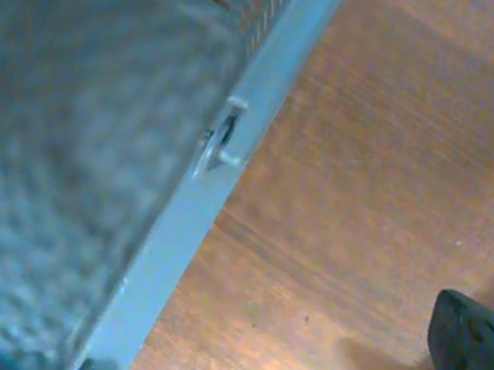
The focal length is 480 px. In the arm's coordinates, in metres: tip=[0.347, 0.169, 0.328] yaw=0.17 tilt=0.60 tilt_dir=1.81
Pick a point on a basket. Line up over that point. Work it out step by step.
Basket: at (19, 51)
Where the gripper would land: (217, 242)
Offset right in the image ≈ -0.179 m
Offset up in the image ≈ 0.168 m
Image right, in the arm's axes = (cos(yaw), sin(yaw)) = (cos(0.17), sin(0.17)) = (0.986, 0.169)
Image up, in the arm's axes = (-sin(yaw), cos(yaw)) = (-0.169, 0.986)
Move = offset right × image right + offset up × image up = -0.179 × (0.986, 0.169) + 0.168 × (-0.169, 0.986) = (-0.205, 0.135) m
Goal = tip + move = (0.347, 0.169) + (-0.205, 0.135) = (0.142, 0.304) m
Length of the move = √((-0.205)² + 0.135²) = 0.245 m
Lined up before the move (within 0.02 m)? 0.245 ≥ 0.02, so no
